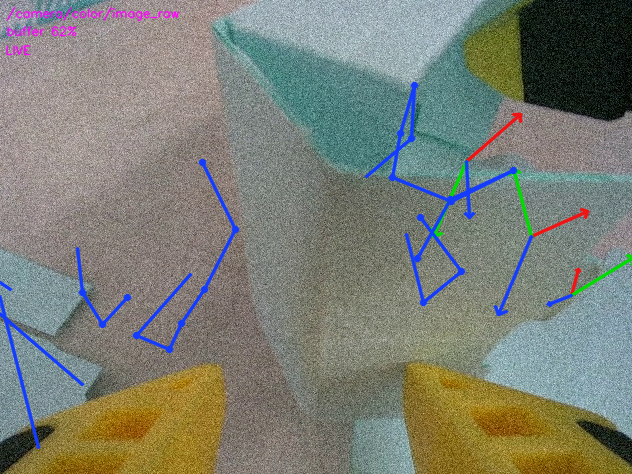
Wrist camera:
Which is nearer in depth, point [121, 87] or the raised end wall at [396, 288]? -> The raised end wall at [396, 288]
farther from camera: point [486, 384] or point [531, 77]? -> Point [531, 77]
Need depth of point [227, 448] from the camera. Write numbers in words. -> Twenty centimetres
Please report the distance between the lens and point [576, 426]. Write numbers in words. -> Six centimetres
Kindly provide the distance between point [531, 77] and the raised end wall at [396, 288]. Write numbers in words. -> Thirteen centimetres
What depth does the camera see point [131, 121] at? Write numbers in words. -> Thirty-two centimetres
